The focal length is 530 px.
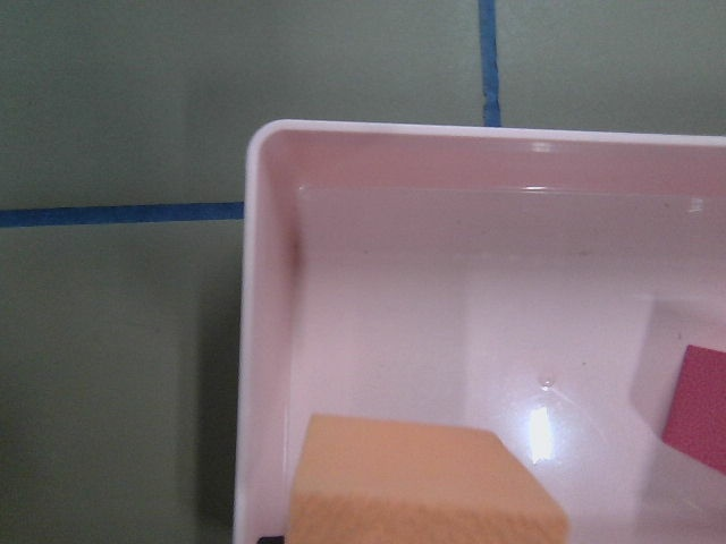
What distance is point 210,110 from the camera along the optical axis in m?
0.306

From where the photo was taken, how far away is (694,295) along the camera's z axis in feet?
1.050

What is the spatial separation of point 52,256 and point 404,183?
0.676 feet

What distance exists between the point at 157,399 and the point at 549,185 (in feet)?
0.841

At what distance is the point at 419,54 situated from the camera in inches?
12.28

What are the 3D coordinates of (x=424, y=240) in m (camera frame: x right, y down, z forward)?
(0.036, -0.020, 0.311)

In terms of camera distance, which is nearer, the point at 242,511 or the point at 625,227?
the point at 242,511

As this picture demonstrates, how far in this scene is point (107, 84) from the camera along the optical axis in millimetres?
303

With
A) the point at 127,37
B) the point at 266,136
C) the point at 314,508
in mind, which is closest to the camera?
the point at 314,508

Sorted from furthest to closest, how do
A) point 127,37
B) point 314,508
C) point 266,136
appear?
point 127,37
point 266,136
point 314,508

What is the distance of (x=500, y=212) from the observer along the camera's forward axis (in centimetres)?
31.3

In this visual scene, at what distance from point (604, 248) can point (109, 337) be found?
0.296 m

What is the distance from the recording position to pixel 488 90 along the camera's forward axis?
31.4 centimetres

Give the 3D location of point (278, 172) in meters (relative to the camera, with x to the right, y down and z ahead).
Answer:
(-0.040, -0.049, 0.251)

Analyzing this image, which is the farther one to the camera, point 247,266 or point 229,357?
point 229,357

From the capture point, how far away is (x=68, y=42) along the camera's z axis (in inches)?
11.89

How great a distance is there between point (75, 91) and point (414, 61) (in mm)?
197

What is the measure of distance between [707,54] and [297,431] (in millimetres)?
336

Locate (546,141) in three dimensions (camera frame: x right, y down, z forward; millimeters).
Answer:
(75, -55, 215)

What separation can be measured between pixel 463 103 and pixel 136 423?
0.268m

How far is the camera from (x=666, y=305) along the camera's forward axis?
31.9cm

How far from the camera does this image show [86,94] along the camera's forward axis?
11.91 inches

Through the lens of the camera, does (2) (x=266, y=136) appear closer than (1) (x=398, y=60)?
Yes
